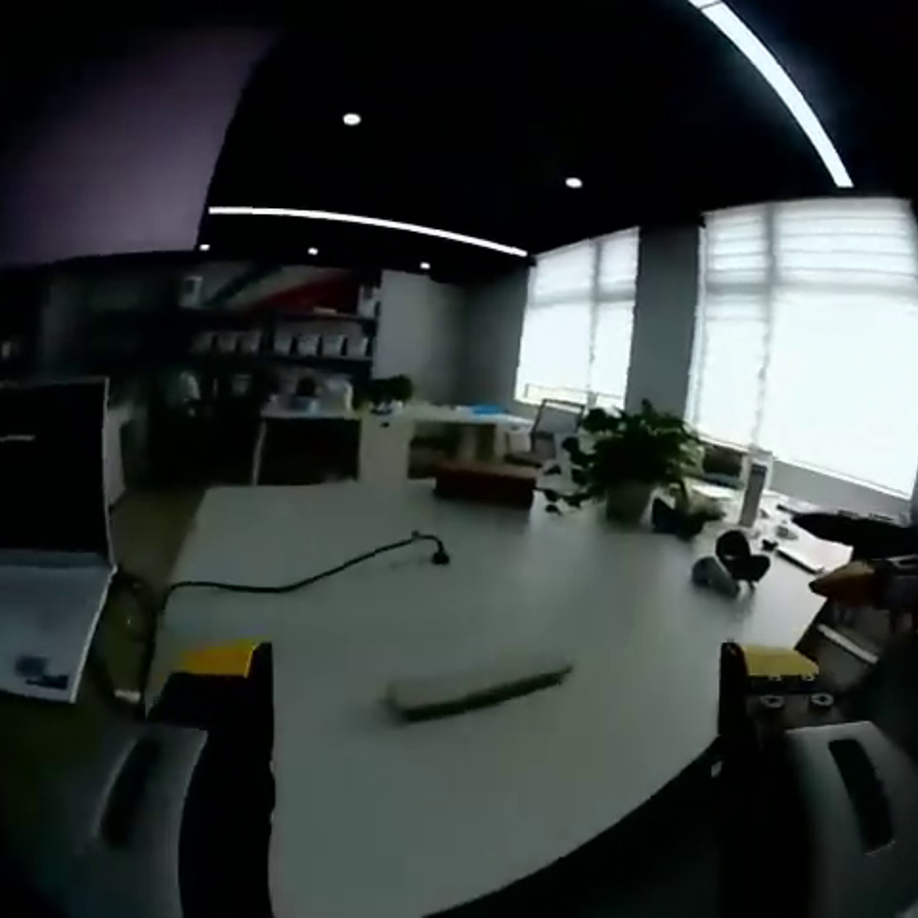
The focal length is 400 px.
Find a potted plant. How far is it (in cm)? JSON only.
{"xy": [628, 454], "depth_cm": 116.2}
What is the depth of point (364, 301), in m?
5.417
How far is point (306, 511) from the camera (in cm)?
95.5
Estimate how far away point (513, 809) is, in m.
0.275
